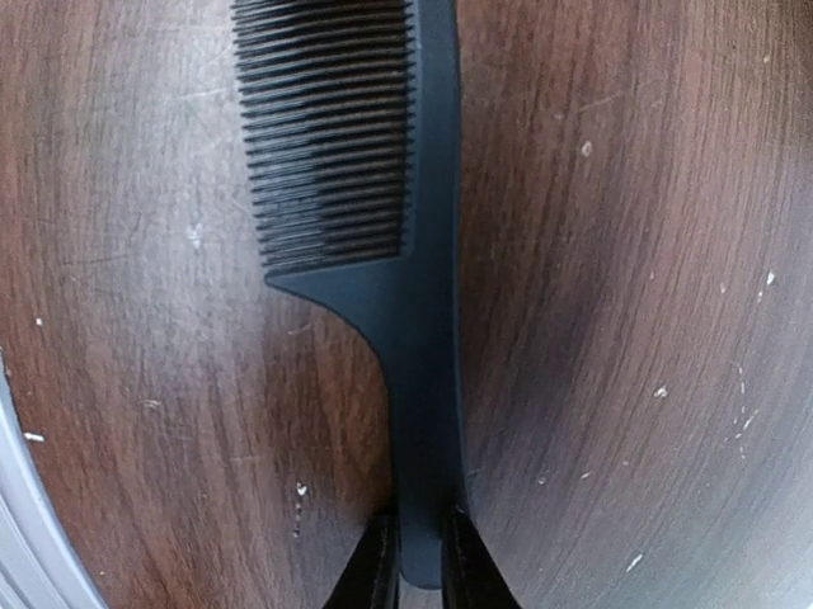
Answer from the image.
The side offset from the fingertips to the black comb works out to 1 centimeter to the left.
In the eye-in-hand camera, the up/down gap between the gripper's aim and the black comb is 9 centimeters up.
